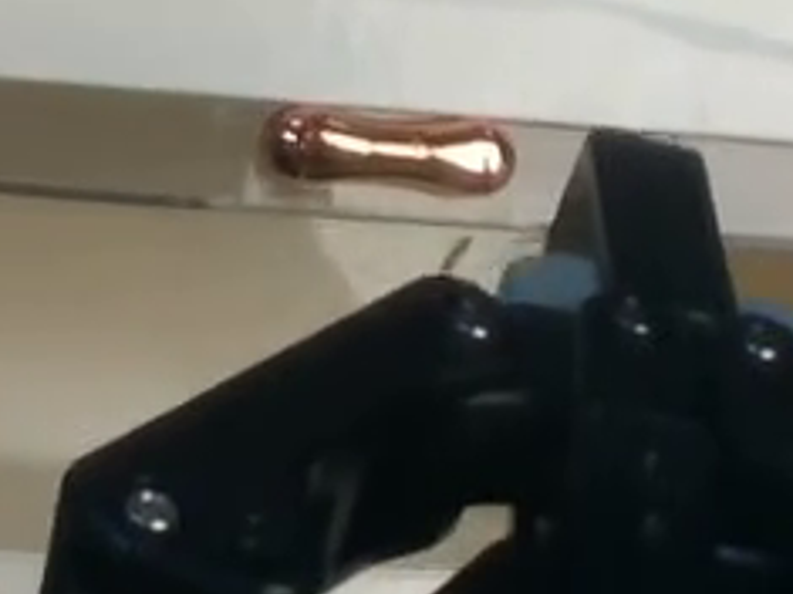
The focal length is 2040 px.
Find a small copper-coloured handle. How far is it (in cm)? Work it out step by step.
Position in the image: (312, 143)
Edges: (263, 144), (513, 160)
Span in pixels = √((513 - 263)² + (160 - 144)²) = 251 px
Physical span ≈ 4.4 cm
Distance from the camera = focal length × physical span / span in pixels = 2040 × 4.4 / 251 = 35.8 cm
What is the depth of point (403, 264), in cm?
62.6
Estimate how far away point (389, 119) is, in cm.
36.0
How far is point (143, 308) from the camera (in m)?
0.616
